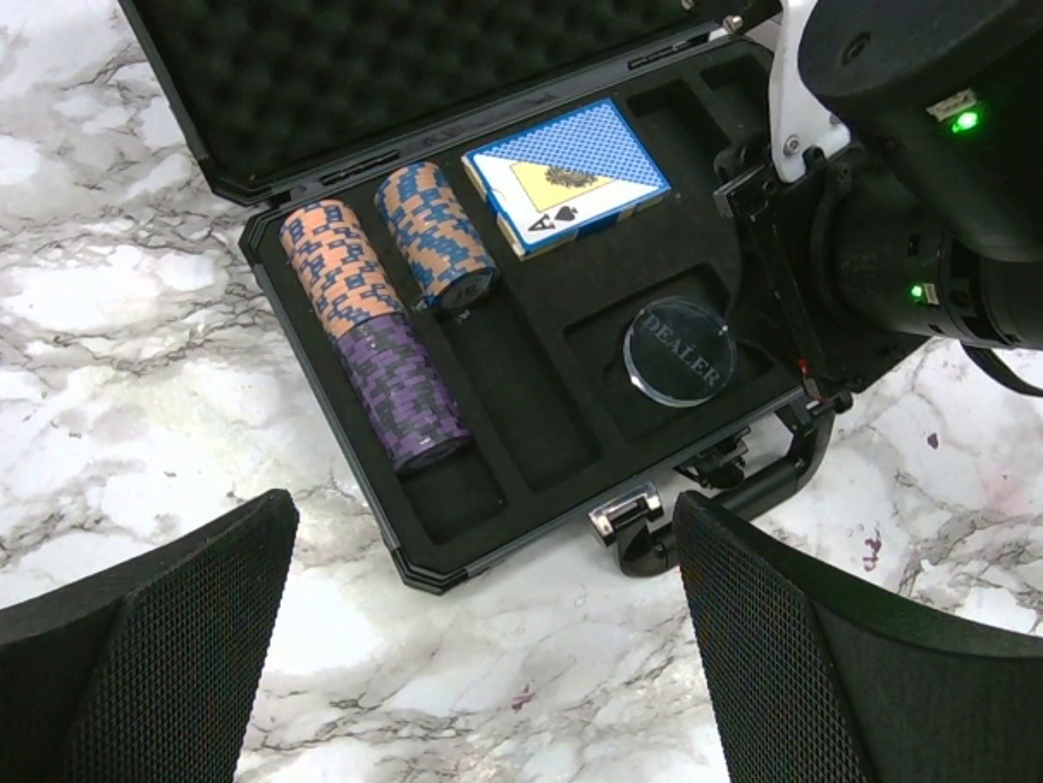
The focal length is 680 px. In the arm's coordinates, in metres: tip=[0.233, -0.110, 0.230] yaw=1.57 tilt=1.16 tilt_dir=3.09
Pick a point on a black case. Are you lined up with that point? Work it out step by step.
Black case: at (303, 98)
Spot straight below the gripper: (457, 563)
Error right in the image: about -0.085 m
Error up in the image: about 0.229 m
Image right, in the arm's axes = (cos(yaw), sin(yaw)) = (cos(1.57), sin(1.57)) = (0.001, 1.000)
Image up, in the arm's axes = (-sin(yaw), cos(yaw)) = (-1.000, 0.001)
Move = error right * image right + error up * image up = -0.085 * (0.001, 1.000) + 0.229 * (-1.000, 0.001) = (-0.229, -0.085) m
Target = tip + move = (0.233, -0.110) + (-0.229, -0.085) = (0.004, -0.195) m
Distance to move = sqrt((-0.229)^2 + (-0.085)^2) = 0.244 m
Lined up (within 0.02 m)? 0.244 >= 0.02, so no
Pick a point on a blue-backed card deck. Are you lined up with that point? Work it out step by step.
Blue-backed card deck: at (573, 172)
Spot straight below the gripper: (457, 563)
Error right in the image: about 0.055 m
Error up in the image: about 0.199 m
Image right, in the arm's axes = (cos(yaw), sin(yaw)) = (cos(1.57), sin(1.57)) = (0.001, 1.000)
Image up, in the arm's axes = (-sin(yaw), cos(yaw)) = (-1.000, 0.001)
Move = error right * image right + error up * image up = 0.055 * (0.001, 1.000) + 0.199 * (-1.000, 0.001) = (-0.199, 0.055) m
Target = tip + move = (0.233, -0.110) + (-0.199, 0.055) = (0.034, -0.055) m
Distance to move = sqrt((-0.199)^2 + 0.055^2) = 0.206 m
Lined up (within 0.02 m)? 0.206 >= 0.02, so no
